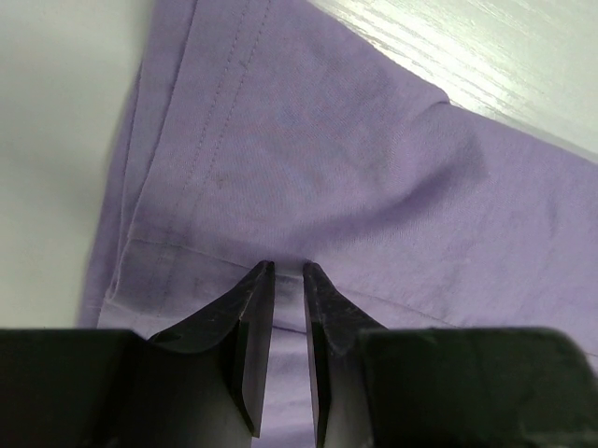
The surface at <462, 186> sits 143 mm from the camera.
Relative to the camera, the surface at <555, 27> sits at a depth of 144 mm.
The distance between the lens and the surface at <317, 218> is 144 mm.
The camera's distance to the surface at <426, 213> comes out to 145 mm.
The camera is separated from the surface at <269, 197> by 137 mm.
